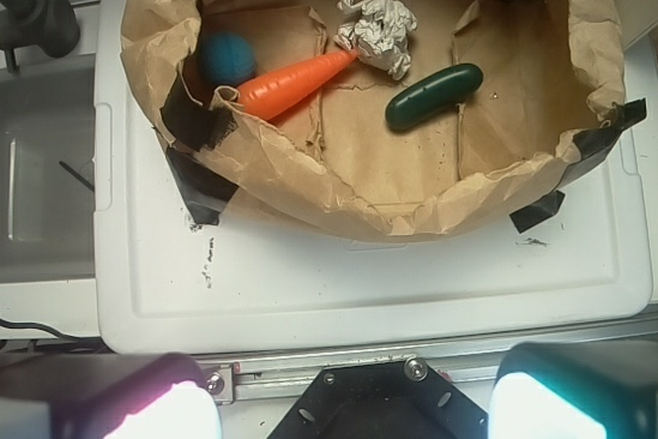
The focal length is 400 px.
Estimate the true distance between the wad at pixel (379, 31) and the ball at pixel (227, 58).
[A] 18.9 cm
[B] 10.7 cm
B
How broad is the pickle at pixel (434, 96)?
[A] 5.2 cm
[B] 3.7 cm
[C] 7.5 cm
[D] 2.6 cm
D
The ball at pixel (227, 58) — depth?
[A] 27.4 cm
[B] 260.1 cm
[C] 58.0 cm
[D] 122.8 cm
A
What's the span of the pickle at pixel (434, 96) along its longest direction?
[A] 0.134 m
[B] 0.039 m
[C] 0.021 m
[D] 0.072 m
D
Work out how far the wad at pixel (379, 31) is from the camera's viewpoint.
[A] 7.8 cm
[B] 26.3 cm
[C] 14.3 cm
B
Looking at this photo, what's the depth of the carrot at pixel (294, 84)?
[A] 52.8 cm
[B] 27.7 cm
B
